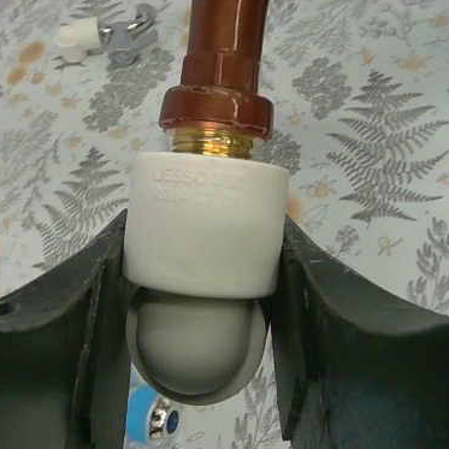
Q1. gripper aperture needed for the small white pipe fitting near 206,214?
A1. The physical width of the small white pipe fitting near 206,214 comes out to 3 centimetres.

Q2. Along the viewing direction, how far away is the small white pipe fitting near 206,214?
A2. The depth of the small white pipe fitting near 206,214 is 10 centimetres.

